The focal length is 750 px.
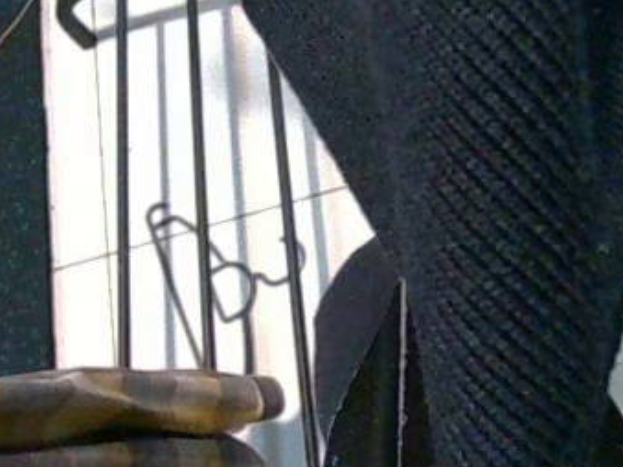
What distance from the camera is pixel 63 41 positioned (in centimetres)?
120.0

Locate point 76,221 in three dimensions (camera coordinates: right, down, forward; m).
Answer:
(-0.323, -0.019, 1.089)

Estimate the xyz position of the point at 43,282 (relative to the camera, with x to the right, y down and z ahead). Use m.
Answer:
(-0.360, 0.064, 1.072)

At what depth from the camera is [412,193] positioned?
0.063 metres

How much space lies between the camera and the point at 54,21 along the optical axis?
1216 mm

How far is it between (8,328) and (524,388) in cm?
110.1

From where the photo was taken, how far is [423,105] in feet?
0.199

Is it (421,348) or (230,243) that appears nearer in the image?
(421,348)

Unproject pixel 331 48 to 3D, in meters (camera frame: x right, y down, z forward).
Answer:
(0.002, -0.022, 0.088)

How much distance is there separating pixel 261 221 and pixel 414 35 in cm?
94.2

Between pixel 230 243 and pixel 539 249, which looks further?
pixel 230 243

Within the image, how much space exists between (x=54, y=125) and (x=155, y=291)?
32.3 centimetres

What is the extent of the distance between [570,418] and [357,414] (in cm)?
2.2

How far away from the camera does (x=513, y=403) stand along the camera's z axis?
0.194 ft

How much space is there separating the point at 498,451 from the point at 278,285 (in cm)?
90.9

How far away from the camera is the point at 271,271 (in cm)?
97.4

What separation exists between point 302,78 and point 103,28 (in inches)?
45.70

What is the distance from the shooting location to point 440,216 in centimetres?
6.1

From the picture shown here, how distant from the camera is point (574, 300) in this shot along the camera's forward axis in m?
0.058

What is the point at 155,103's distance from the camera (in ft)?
3.657
